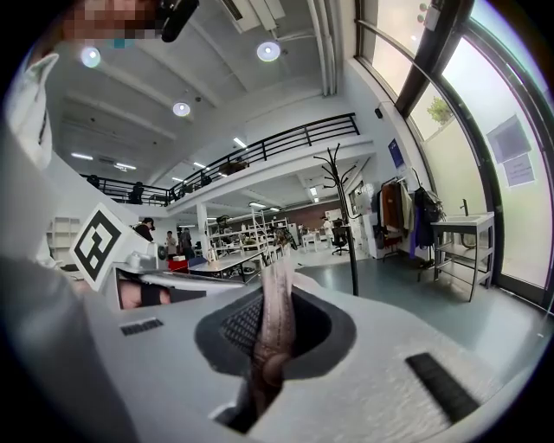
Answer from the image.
- From the camera's point of view, how much farther is the spot at [299, 233] than the coat rack at [345, 215] in m?
= 4.89
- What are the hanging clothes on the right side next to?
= A metal stand with a sink-like top
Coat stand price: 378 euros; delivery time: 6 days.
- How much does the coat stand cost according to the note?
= The coat stand costs 378 euros.
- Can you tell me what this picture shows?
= It is a wide-angle view of a large, bright workshop-like room with a railed upper level, work tables, a branching coat stand, hanging clothes and tall windows, with pale gripper parts and a black-and-white marker in the foreground.
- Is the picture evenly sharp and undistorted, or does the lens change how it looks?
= The lens bends straight lines into curves and leaves the corners dark, and the far background looks a bit soft.
